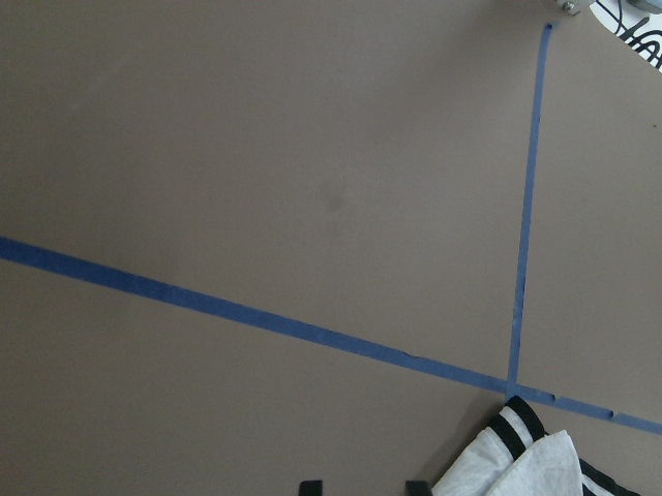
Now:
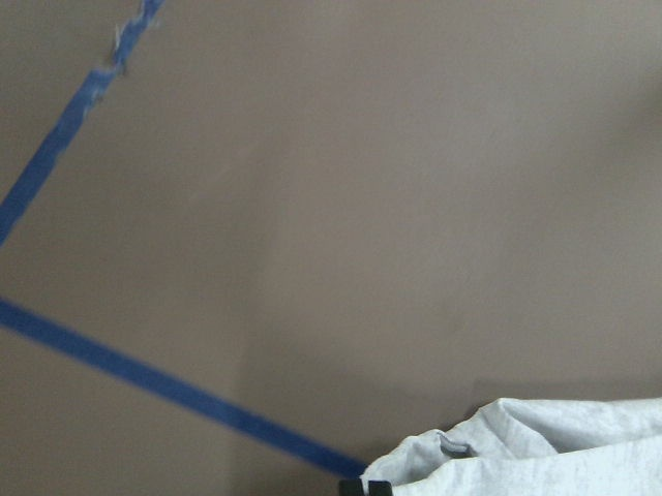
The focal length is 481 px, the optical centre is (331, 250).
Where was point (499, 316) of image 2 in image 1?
[369, 201]
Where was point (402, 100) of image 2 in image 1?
[264, 16]
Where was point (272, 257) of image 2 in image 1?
[160, 161]
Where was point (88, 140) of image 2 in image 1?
out of view
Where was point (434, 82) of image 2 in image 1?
out of view
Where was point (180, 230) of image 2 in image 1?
[66, 141]
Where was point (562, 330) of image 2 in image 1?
[421, 209]
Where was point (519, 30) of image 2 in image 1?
out of view
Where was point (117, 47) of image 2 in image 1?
out of view
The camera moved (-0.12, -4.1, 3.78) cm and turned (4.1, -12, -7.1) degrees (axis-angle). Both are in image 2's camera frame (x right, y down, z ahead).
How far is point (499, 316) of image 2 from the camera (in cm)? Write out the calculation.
Match in image 1: (369, 201)
Lens distortion: small
With the camera's turn undone = (369, 201) rotated by (-4.1, 12, 7.1) degrees = (477, 246)
Parallax in y = 246 - 316 = -70 px
Pixels from centre = 246 - 250 = -4 px
Depth = (focal length · move down - pixels from centre · move ahead) / parallax = (481 · (-4.1) - (-4) · 3.78) / (-70) = (-1972.1 - (-15.12)) / (-70) = -1956.98 / (-70) = 28.0 cm
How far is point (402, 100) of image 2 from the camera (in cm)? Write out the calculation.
Match in image 1: (264, 16)
Lens distortion: small
With the camera's turn undone = (264, 16) rotated by (-4.1, 12, 7.1) degrees = (392, 57)
Parallax in y = 57 - 100 = -43 px
Pixels from centre = 57 - 250 = -193 px
Depth = (focal length · move down - pixels from centre · move ahead) / parallax = (481 · (-4.1) - (-193) · 3.78) / (-43) = (-1972.1 - (-729.54)) / (-43) = -1242.56 / (-43) = 28.9 cm
